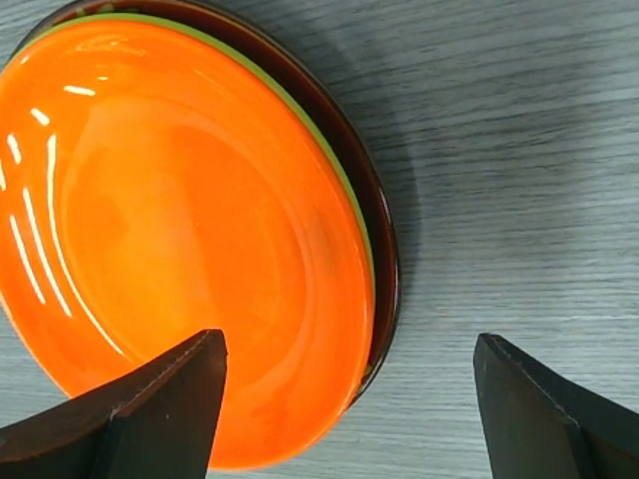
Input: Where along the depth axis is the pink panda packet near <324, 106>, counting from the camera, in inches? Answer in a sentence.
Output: I can't spot any pink panda packet.
Input: Could you tell me how far apart the orange plate near <168, 232> and the surface at <465, 299> really are, in inches? Tell me briefly.
Output: Looks like 4.1 inches.
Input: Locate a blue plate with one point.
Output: I can't find the blue plate in this picture.
Input: If I'm looking through this camera, how far away is the surface at <345, 355>, in inches? Answer in a sentence.
Output: I'd estimate 6.6 inches.
Input: the surface at <152, 388> further from lens than the surface at <418, 123>
Reply YES or NO.
Output: NO
